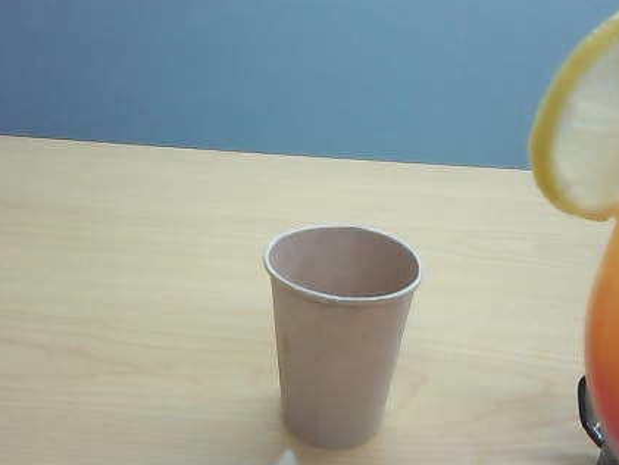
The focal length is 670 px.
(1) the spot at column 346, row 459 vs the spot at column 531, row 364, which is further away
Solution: the spot at column 531, row 364
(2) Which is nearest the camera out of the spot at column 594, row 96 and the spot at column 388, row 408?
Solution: the spot at column 594, row 96
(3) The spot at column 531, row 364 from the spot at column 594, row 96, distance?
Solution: 280 millimetres
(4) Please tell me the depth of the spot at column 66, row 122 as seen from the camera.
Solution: 732 millimetres
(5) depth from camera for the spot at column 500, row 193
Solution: 647 millimetres
